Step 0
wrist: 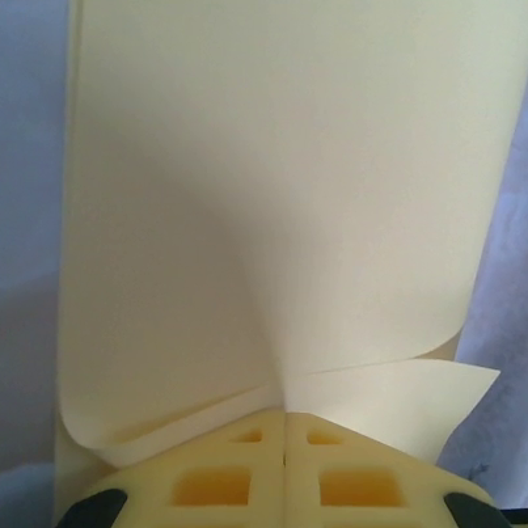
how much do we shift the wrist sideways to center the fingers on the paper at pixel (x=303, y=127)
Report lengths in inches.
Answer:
right by 0.1 inches
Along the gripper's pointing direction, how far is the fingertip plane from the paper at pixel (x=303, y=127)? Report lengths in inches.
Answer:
0.3 inches
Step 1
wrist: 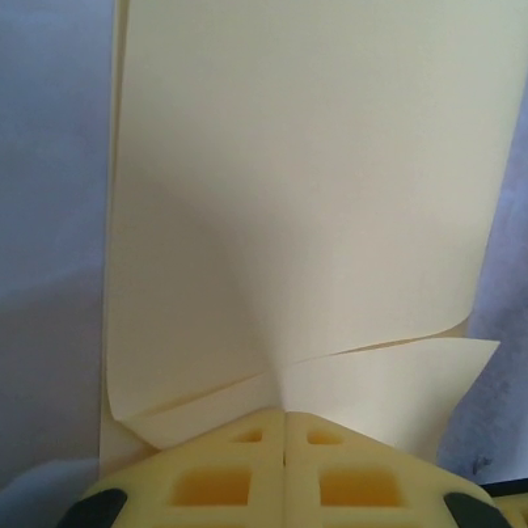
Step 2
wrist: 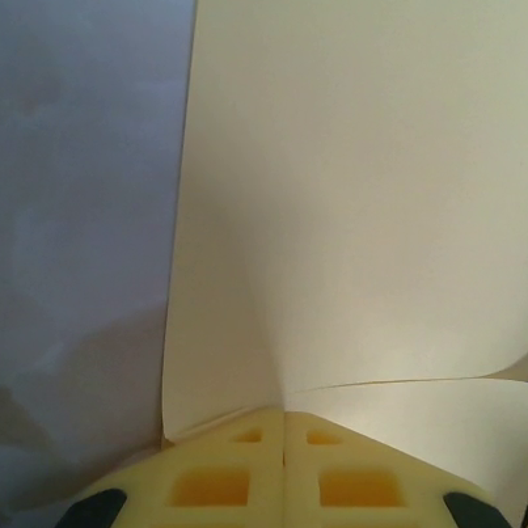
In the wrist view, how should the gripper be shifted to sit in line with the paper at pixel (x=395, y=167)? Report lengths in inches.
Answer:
right by 0.8 inches, up by 1.8 inches
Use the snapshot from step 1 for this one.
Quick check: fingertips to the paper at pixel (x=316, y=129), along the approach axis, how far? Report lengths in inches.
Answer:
0.4 inches
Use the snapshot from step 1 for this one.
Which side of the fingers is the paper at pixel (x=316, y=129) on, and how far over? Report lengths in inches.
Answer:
right by 0.2 inches
